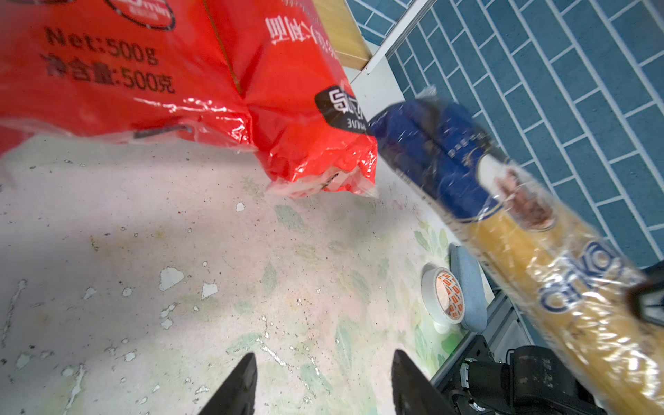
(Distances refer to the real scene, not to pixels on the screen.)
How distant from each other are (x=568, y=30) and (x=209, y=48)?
676 millimetres

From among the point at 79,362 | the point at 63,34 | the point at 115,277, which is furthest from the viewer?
the point at 115,277

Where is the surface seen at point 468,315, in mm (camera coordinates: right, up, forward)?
(268, -162, 430)

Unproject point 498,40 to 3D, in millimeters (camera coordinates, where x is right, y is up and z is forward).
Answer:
(390, 382, 521)

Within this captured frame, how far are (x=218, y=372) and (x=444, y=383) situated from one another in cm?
33.8

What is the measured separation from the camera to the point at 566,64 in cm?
45.5

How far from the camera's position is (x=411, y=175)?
0.578 ft

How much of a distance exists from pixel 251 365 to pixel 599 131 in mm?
687

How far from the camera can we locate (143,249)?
0.210 meters

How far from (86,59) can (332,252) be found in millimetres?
281

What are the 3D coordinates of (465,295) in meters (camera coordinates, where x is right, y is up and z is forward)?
(0.270, -0.131, 0.444)

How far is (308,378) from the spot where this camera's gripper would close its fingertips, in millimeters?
195

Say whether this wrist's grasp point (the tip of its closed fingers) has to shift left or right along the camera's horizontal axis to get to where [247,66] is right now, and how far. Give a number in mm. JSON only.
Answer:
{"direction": "left", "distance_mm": 38}

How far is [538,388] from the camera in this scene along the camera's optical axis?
294 millimetres

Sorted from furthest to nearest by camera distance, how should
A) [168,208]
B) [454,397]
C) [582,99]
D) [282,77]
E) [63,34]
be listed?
[582,99] > [454,397] > [168,208] > [282,77] > [63,34]

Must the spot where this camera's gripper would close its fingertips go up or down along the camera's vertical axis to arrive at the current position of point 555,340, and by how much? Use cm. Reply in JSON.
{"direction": "down", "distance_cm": 2.1}

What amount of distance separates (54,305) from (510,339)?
2.469ft

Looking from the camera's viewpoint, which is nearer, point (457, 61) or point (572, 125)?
point (572, 125)

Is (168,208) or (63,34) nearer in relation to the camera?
(63,34)

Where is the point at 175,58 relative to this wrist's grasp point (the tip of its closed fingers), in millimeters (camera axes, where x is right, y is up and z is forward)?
(-63, 115, 3)

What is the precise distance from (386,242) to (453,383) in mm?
230

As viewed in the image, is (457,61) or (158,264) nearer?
(158,264)

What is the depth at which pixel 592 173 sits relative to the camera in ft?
1.499

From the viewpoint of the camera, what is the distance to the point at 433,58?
0.621 metres

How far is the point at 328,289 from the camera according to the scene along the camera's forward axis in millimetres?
305

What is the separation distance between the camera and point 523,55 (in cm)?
49.6

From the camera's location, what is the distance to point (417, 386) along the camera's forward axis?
0.232 ft
